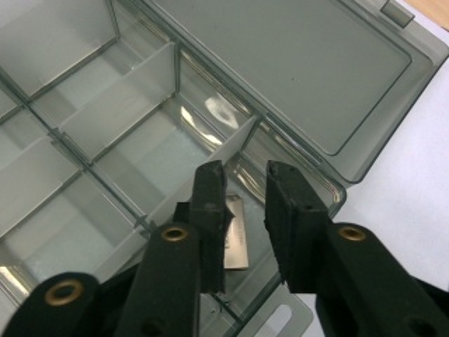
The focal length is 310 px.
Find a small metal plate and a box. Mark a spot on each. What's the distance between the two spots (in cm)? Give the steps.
Small metal plate: pixel (237, 235), depth: about 14.4 cm
Box: pixel (125, 106), depth: about 13.9 cm
Offset across the image: about 7.9 cm
Depth offset = 14.4 - 13.9 = 0.5 cm
Straight-line distance = sqrt(offset across the image^2 + depth offset^2) = sqrt(7.9^2 + 0.5^2) = 7.9 cm
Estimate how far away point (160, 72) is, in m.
0.139
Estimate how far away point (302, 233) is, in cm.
7.1
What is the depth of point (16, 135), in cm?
15.3
